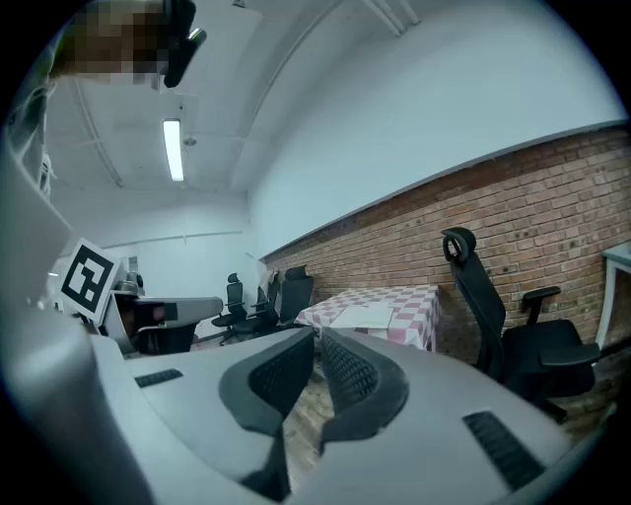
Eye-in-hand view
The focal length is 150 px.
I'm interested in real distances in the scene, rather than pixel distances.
spatial distance pixel x=414, y=169 to pixel x=359, y=385	42.6 inches
extra camera distance pixel x=340, y=184 compared to pixel x=414, y=169	18.0 inches
pixel x=359, y=385 distance from lens	2.4 inches
pixel x=396, y=157 camera depth	32.4 inches
range pixel x=396, y=157 to pixel x=248, y=360	46.1 inches
viewer distance to pixel x=385, y=316	25.0 inches
pixel x=248, y=360 depth	2.3 inches
depth reading for pixel x=239, y=321	93.3 inches
